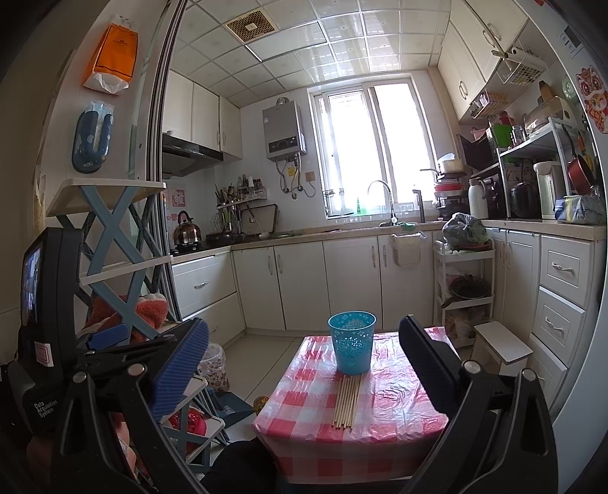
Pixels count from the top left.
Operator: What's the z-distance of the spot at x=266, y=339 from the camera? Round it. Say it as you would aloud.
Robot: one hundred eighty-one centimetres
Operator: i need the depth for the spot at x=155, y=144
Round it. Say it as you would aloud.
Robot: sixty-one centimetres
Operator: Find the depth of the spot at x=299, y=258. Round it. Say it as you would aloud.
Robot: one hundred sixty-six centimetres
